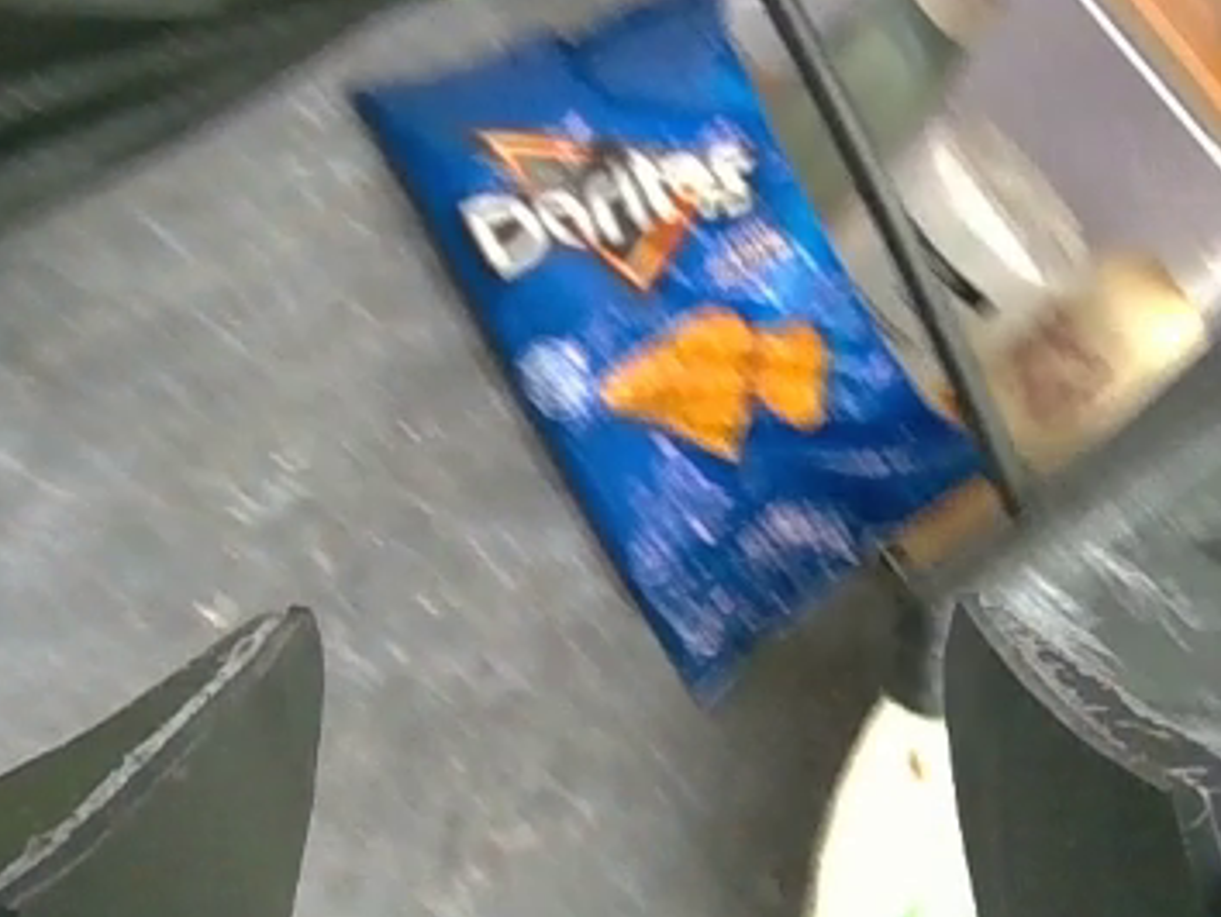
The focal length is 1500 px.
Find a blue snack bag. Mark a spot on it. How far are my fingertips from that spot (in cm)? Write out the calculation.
Where the fingertips would meet: pixel (634, 641), depth ≈ 14.9 cm
Blue snack bag: pixel (753, 442), depth ≈ 63.0 cm
Forward = object depth - fingertip depth = 63.0 - 14.9 = 48.1 cm
Right of the fingertips ≈ 4.5 cm
Down from the fingertips ≈ -2.4 cm
Straight-line distance = √(forward² + right² + down²) = √(48.1² + 4.5² + (-2.4)²) = 48.4 cm
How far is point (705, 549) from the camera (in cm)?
62.4
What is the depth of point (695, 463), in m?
0.62
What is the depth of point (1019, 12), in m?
0.73
